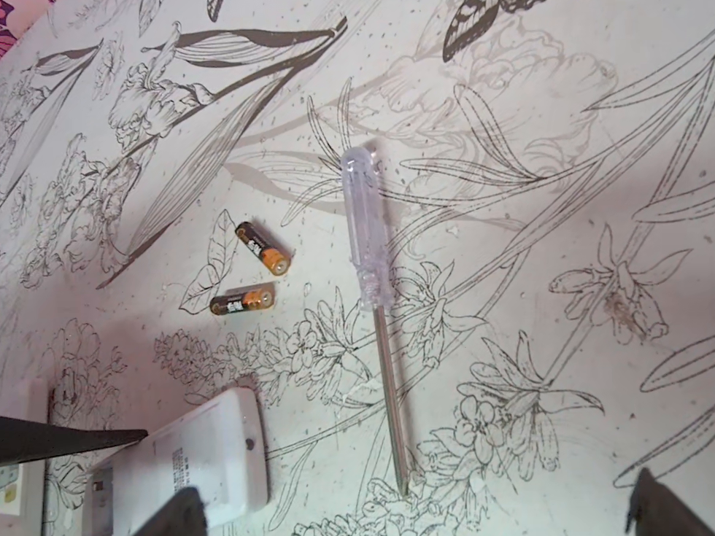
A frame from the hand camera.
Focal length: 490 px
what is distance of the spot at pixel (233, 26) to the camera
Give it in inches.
14.0 inches.
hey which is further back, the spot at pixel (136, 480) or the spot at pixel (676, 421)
The spot at pixel (136, 480).
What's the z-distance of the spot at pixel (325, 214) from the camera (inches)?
10.2 inches.
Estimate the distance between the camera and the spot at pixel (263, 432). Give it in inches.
10.3 inches.
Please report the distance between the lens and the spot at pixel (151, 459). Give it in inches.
11.4 inches.
